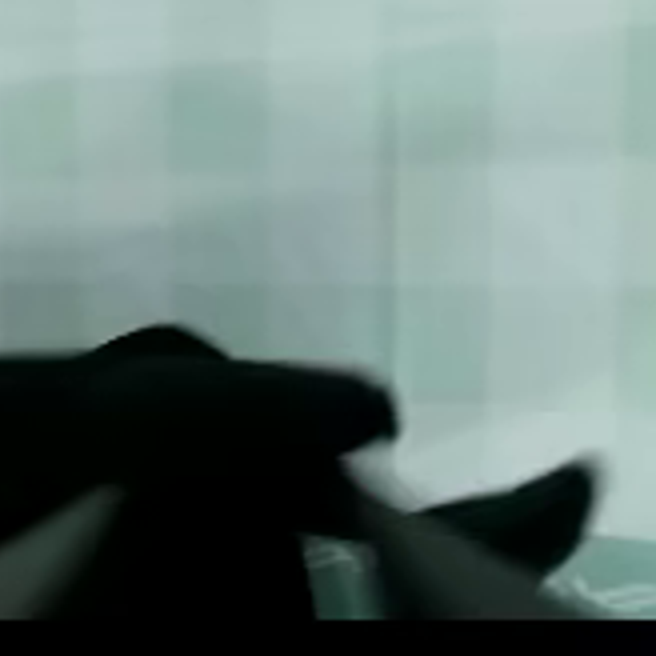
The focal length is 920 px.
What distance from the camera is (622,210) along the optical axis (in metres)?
0.30

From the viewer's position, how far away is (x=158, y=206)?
34.6 centimetres

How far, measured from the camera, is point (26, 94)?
0.36 m

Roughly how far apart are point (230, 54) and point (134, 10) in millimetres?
44

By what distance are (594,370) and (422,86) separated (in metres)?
0.11

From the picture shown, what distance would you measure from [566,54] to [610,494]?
0.14 meters

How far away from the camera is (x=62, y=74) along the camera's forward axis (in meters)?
0.35

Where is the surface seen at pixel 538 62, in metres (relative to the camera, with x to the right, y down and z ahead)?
(0.067, -0.086, 0.305)

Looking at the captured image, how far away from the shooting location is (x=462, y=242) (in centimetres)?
31.6

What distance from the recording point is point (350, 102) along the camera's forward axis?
0.32 metres

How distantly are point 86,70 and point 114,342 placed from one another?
0.351 feet

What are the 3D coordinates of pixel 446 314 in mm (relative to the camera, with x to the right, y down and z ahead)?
(40, -5, 319)

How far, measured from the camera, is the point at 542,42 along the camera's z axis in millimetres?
305

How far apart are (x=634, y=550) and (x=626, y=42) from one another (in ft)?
0.53

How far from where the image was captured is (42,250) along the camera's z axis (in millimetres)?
364

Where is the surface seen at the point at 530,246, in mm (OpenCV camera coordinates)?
(66, -27, 309)

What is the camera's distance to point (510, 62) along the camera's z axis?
0.31 meters

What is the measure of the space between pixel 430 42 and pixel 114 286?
0.488 feet
